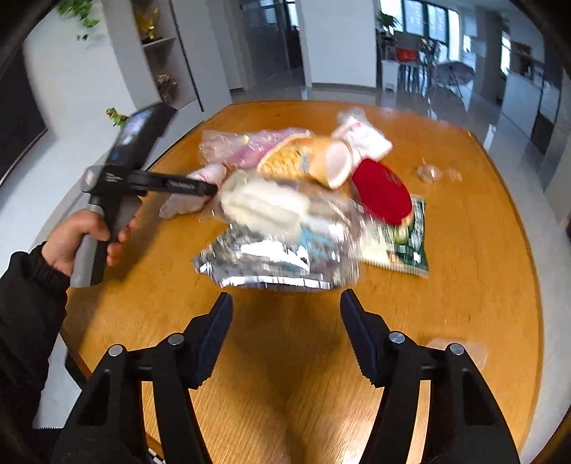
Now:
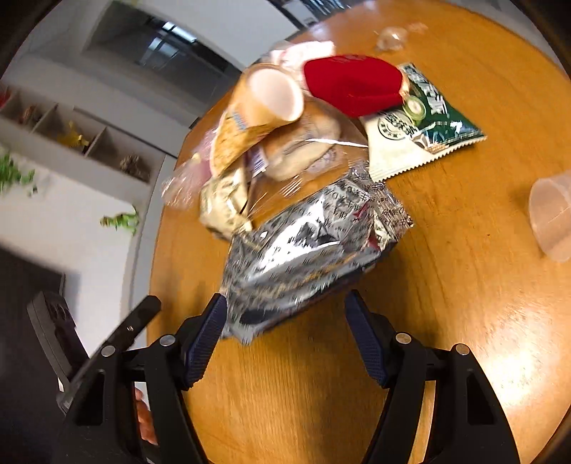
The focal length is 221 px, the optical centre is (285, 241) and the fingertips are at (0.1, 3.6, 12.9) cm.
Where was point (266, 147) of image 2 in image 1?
[302, 186]
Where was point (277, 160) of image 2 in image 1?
[303, 199]
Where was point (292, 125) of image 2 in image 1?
[326, 188]
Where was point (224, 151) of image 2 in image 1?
[277, 169]
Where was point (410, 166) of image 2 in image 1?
[374, 262]
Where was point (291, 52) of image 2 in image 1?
[361, 128]
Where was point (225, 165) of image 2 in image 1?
[270, 176]
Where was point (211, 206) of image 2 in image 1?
[236, 190]
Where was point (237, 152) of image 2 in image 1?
[284, 177]
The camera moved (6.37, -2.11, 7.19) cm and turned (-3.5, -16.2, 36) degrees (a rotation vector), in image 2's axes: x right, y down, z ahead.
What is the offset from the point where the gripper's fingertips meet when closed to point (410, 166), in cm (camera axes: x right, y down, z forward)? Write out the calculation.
Match in image 1: (374, 262)
Lens distortion: too large to triangulate
Depth ≈ 11.2 cm
Right of the camera ≈ 7.6 cm
Down from the camera ≈ -4.5 cm
From the fingertips = (right, down, depth) − fingertips = (7.6, -4.5, 11.2) − (0.1, 3.6, 12.9) = (7.5, -8.1, -1.7) cm
Between the fingers? no
